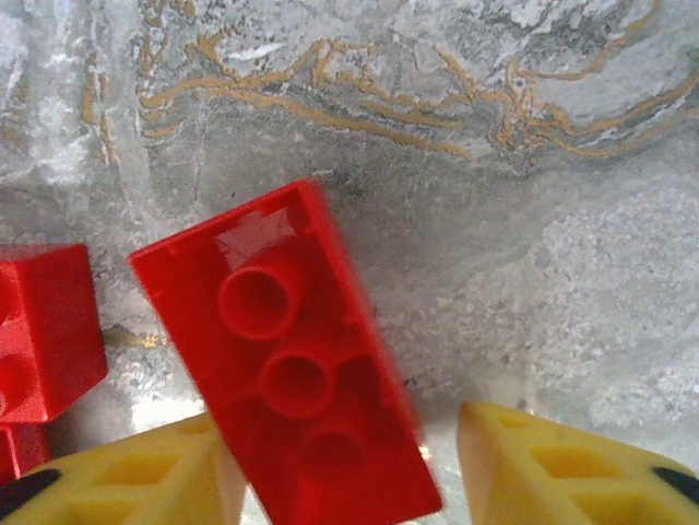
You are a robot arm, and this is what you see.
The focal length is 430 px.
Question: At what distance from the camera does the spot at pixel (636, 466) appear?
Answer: About 0.063 meters.

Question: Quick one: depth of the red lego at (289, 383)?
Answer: The camera is 0.070 meters from the red lego at (289, 383).

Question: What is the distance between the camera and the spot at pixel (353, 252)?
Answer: Looks like 0.090 meters.

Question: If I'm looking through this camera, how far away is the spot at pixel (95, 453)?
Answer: Approximately 0.069 meters.

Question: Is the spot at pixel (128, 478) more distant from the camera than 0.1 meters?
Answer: No

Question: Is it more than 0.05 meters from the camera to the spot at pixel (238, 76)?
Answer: Yes

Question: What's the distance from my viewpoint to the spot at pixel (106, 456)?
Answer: It's about 0.068 meters away.

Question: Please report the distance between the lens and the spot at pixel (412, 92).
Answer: About 0.083 meters from the camera.

